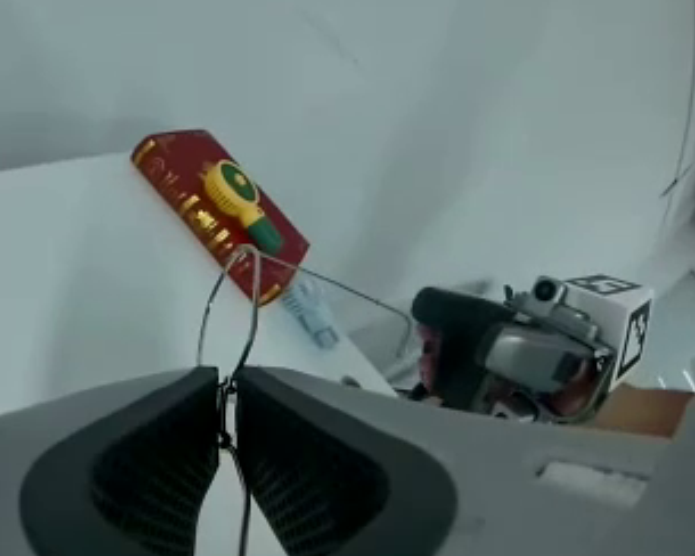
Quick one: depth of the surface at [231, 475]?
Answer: About 31.2 cm.
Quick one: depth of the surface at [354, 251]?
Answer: About 102.6 cm.
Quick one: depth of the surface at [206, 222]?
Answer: About 41.8 cm.
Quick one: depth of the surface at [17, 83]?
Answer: About 32.6 cm.
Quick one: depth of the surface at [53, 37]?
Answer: About 30.7 cm.
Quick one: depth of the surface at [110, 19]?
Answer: About 33.2 cm.
